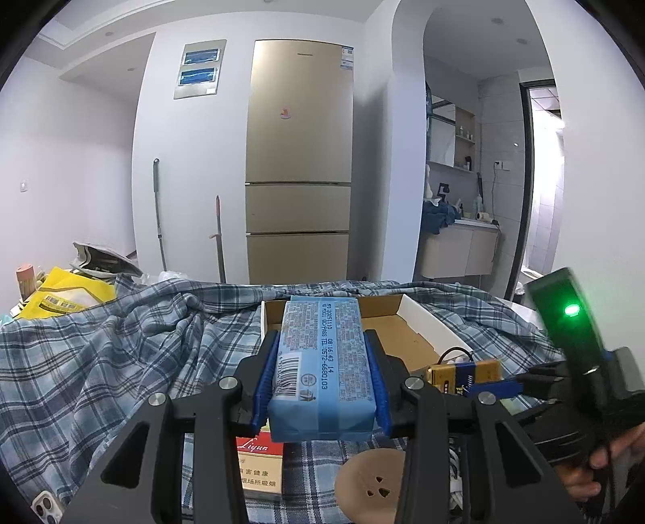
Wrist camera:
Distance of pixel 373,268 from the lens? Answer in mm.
about 1589 mm
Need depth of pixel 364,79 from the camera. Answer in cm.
about 143.3 cm
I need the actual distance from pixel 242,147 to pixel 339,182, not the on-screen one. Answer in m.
about 0.778 m
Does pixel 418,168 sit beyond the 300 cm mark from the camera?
no
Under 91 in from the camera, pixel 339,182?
yes
